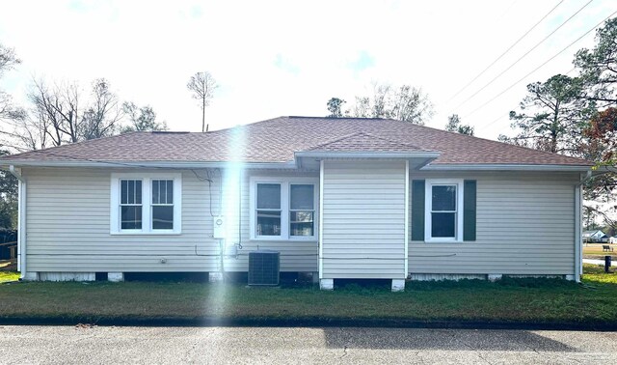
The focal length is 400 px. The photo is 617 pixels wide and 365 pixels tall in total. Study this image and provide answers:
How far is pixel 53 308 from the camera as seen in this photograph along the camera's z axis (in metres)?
6.41

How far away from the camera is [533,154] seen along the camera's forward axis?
984 centimetres

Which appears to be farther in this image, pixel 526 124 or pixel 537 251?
pixel 526 124

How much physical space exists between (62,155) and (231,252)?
4.42 m

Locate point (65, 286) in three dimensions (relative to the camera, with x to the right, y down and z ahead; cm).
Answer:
(-521, 222, 847)

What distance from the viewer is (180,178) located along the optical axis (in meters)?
9.25

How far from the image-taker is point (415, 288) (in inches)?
330

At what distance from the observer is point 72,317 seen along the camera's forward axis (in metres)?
6.03

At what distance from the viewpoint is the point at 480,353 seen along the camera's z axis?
15.9 feet

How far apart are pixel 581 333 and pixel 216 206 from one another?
7265mm

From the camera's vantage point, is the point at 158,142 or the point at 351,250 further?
the point at 158,142

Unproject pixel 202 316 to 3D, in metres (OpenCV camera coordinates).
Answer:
(-1.63, 2.06, 6.09)

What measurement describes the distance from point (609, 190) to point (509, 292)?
48.4 feet

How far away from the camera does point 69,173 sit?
29.9ft

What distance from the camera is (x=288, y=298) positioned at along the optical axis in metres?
7.24

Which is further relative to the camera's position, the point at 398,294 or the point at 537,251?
the point at 537,251

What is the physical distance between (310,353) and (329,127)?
338 inches

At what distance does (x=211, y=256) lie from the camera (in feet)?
30.2

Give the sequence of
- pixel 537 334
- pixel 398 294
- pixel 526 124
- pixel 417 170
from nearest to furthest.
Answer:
pixel 537 334
pixel 398 294
pixel 417 170
pixel 526 124

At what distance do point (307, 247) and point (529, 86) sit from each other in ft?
75.3

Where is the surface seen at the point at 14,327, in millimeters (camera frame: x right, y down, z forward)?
(-4342, 2146, 5848)

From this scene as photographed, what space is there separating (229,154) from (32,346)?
5523 millimetres

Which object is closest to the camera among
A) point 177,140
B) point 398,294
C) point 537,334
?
point 537,334
